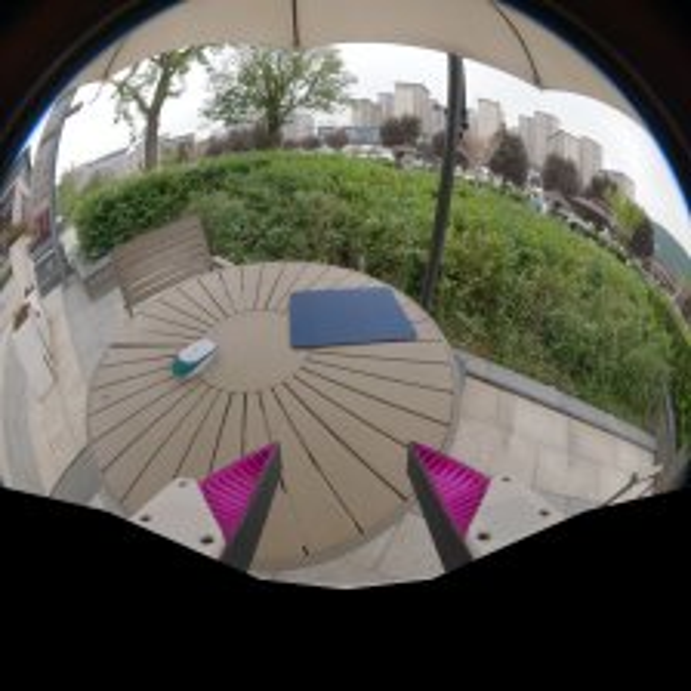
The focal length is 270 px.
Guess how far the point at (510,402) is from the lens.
Depth: 136.5cm.

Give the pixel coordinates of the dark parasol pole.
(445,186)

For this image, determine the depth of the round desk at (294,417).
The depth is 37.8cm.

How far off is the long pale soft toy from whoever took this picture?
I can't answer that: there isn't a long pale soft toy in the photo.

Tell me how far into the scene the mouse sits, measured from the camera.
Roughly 41.8cm from the viewpoint.

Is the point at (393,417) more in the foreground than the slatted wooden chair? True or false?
true

